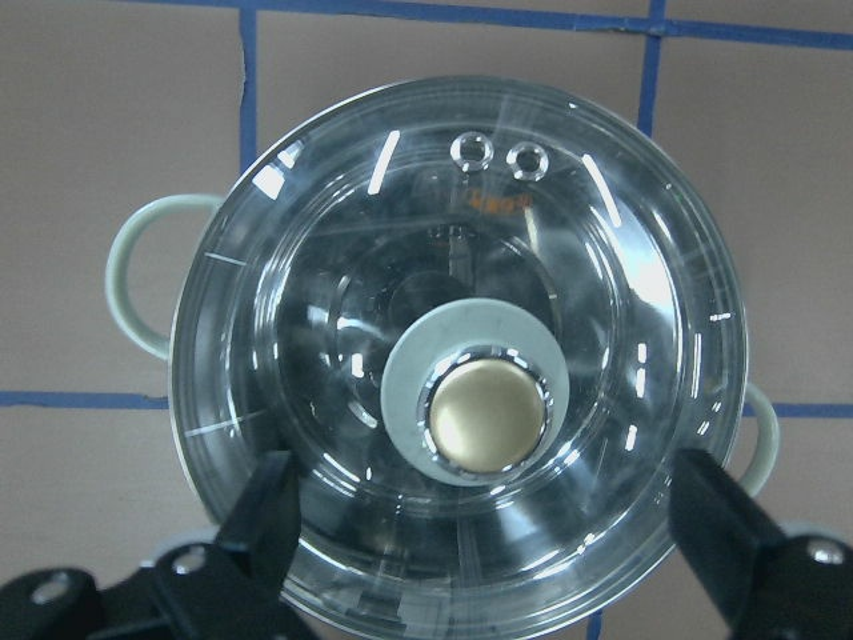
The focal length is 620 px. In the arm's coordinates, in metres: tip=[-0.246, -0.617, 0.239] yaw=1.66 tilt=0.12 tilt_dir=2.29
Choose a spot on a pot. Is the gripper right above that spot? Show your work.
Pot: at (499, 447)
Where the gripper would land: (464, 423)
Offset right in the picture ≈ 0.011 m
Offset up in the picture ≈ -0.008 m
Picture right, in the arm's axes = (cos(yaw), sin(yaw)) = (cos(1.66), sin(1.66)) = (-0.089, 0.996)
Picture up, in the arm's axes = (-sin(yaw), cos(yaw)) = (-0.996, -0.089)
Move = offset right × picture right + offset up × picture up = 0.011 × (-0.089, 0.996) + (-0.008) × (-0.996, -0.089) = (0.007, 0.012) m
Target = tip + move = (-0.246, -0.617) + (0.007, 0.012) = (-0.239, -0.605) m
Distance to move = √(0.007² + 0.012²) = 0.014 m
Lined up (within 0.02 m)? 0.014 < 0.02, so yes
